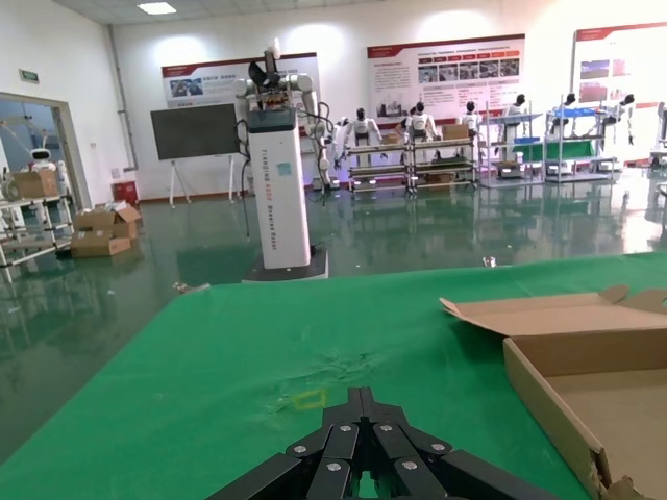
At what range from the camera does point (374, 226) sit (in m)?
4.324

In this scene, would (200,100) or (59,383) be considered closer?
(59,383)

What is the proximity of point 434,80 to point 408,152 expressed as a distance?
1.444m

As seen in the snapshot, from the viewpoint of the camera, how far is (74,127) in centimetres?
590.6

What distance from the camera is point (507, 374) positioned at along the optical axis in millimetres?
517

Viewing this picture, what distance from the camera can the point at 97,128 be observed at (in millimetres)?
6343

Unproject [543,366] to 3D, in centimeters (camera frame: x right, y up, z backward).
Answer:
(26.0, -14.5, -49.6)

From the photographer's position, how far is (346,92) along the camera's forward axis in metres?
6.576

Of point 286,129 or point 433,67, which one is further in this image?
point 433,67

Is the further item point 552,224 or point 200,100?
point 200,100

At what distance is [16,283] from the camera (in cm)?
372.7

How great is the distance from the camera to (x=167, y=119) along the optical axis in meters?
6.518

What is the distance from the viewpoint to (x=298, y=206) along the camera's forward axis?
9.182ft

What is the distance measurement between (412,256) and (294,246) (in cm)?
104.4

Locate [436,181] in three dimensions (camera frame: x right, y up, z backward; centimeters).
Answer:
(154.8, 97.2, -600.1)

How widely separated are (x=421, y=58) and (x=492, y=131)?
1595 millimetres

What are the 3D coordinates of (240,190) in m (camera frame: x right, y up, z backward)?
(-1.508, 0.966, -6.827)

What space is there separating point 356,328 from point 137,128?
24.025ft

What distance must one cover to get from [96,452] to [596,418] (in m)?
0.537

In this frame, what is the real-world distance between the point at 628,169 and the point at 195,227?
640.8cm

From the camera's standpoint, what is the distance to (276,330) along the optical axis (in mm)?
687

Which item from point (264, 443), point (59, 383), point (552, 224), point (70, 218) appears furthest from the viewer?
point (70, 218)

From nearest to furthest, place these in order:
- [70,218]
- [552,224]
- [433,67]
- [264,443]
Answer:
[264,443]
[552,224]
[70,218]
[433,67]
